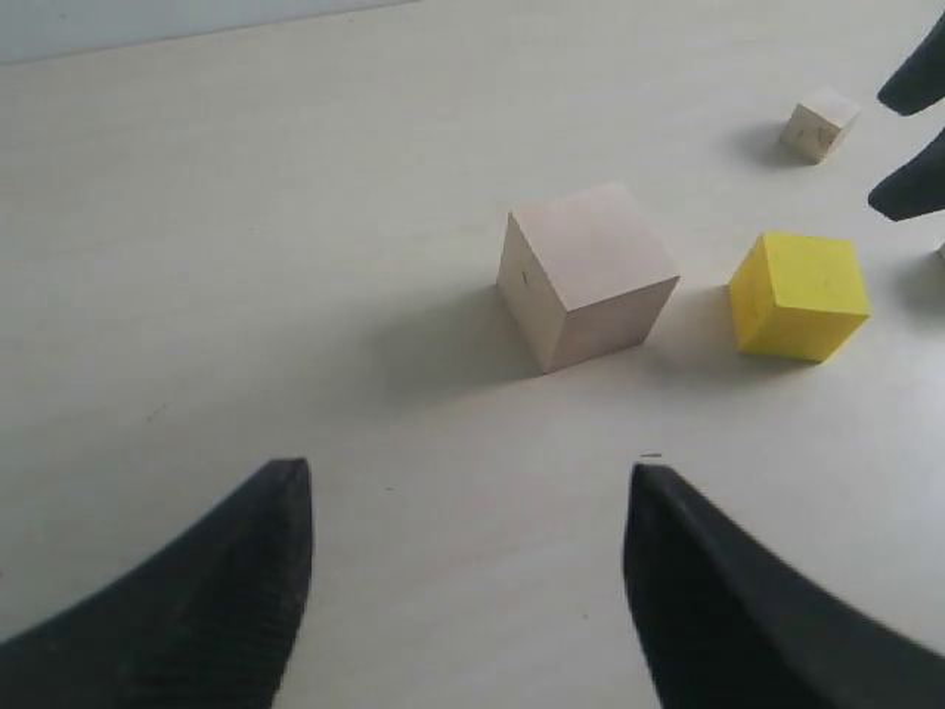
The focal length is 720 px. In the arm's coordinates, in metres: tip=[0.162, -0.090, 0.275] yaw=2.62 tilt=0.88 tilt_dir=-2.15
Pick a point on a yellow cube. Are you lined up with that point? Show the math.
Yellow cube: pixel (795, 288)
Where the gripper would land if lowered vertically: (428, 667)
Gap right in the image ≈ 0.221 m
Gap up in the image ≈ 0.211 m
Image right, in the arm's axes = (cos(yaw), sin(yaw)) = (cos(2.62), sin(2.62)) = (-0.867, 0.498)
Image up, in the arm's axes = (-sin(yaw), cos(yaw)) = (-0.498, -0.867)
Move = gap right · image right + gap up · image up = 0.221 · (-0.867, 0.498) + 0.211 · (-0.498, -0.867) = (-0.297, -0.073) m
Target = tip + move = (0.162, -0.090) + (-0.297, -0.073) = (-0.135, -0.163) m
Length of the move = √((-0.297)² + (-0.073)²) = 0.306 m
Lined up (within 0.02 m)? 0.306 ≥ 0.02, so no
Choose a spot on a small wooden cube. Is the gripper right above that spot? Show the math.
Small wooden cube: pixel (588, 279)
Where the gripper would land if lowered vertically: (428, 667)
Gap right in the image ≈ 0.086 m
Gap up in the image ≈ 0.199 m
Image right, in the arm's axes = (cos(yaw), sin(yaw)) = (cos(2.62), sin(2.62)) = (-0.867, 0.498)
Image up, in the arm's axes = (-sin(yaw), cos(yaw)) = (-0.498, -0.867)
Move = gap right · image right + gap up · image up = 0.086 · (-0.867, 0.498) + 0.199 · (-0.498, -0.867) = (-0.174, -0.130) m
Target = tip + move = (0.162, -0.090) + (-0.174, -0.130) = (-0.012, -0.220) m
Length of the move = √((-0.174)² + (-0.130)²) = 0.217 m
Lined up (within 0.02 m)? 0.217 ≥ 0.02, so no
